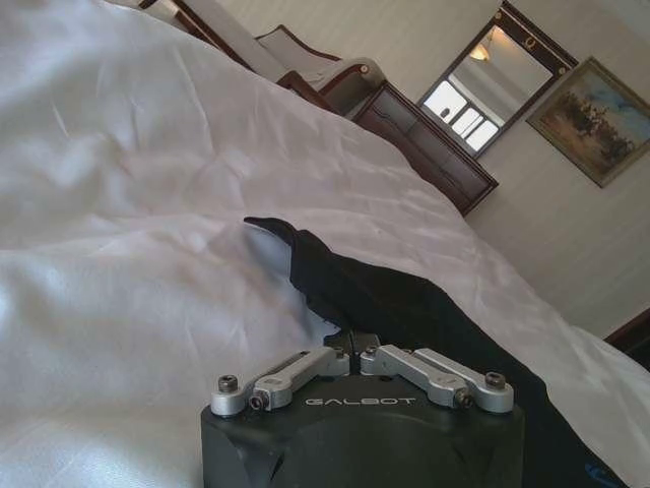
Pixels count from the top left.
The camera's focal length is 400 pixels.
camera-to-pixel column 192, row 414 distance - 14 centimeters
camera-to-pixel column 500, row 55 distance - 312 centimeters
camera-to-pixel column 506, row 235 distance - 338 centimeters
camera-to-pixel column 250, row 149 distance - 37 centimeters
camera-to-pixel column 171, row 231 distance - 20 centimeters
camera-to-pixel column 408, row 108 distance - 298 centimeters
camera range to pixel column 631, row 225 - 310 centimeters
